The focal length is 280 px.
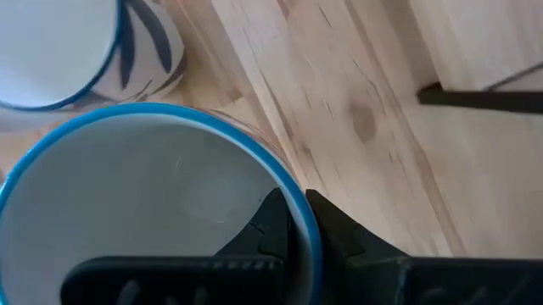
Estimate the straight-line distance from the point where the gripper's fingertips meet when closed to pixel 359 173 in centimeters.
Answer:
12.2

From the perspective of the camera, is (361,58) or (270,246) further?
(361,58)

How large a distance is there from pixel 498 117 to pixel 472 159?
3.7cm

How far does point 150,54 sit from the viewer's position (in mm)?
141

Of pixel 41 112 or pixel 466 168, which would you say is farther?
pixel 466 168

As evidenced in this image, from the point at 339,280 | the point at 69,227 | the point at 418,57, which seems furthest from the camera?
the point at 418,57

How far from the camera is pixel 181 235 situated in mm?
126

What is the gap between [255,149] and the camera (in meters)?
0.077

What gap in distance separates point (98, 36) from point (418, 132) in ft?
0.691

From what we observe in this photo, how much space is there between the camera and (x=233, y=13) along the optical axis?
205 millimetres

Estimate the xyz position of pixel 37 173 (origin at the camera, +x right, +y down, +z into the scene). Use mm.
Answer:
(-78, 6, 90)

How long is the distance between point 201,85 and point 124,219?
0.127 meters

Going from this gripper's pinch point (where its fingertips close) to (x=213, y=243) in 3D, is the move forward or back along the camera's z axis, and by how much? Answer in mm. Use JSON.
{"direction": "forward", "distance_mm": 18}

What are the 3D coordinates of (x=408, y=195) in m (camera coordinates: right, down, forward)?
(0.107, 0.032, 0.218)

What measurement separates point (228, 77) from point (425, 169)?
169 mm

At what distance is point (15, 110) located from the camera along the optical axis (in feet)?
0.381

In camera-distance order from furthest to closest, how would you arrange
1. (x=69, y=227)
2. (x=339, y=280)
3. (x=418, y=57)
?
(x=418, y=57) → (x=69, y=227) → (x=339, y=280)

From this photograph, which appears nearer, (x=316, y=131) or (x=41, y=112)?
(x=41, y=112)

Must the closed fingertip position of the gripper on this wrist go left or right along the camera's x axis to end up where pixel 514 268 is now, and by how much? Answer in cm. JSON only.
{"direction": "right", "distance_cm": 2.2}

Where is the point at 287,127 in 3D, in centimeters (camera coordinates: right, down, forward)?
(1.1, -2.2, 21.5)

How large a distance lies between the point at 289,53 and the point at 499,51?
0.130 meters

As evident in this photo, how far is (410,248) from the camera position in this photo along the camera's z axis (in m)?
0.223

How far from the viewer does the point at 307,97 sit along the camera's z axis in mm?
211

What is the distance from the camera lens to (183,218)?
0.416 feet

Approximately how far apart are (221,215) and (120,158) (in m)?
0.049

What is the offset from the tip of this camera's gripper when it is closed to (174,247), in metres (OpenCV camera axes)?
(-0.055, 0.023, 0.015)

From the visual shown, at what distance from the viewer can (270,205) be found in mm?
88
